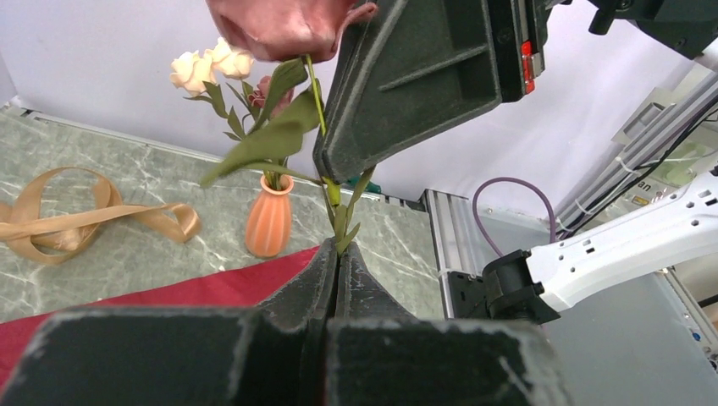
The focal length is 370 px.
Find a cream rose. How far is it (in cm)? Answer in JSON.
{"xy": [193, 72], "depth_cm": 35.2}
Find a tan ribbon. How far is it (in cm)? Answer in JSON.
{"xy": [63, 233], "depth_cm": 42.2}
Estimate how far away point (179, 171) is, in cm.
56.7
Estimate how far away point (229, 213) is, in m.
0.540
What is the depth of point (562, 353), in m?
0.545
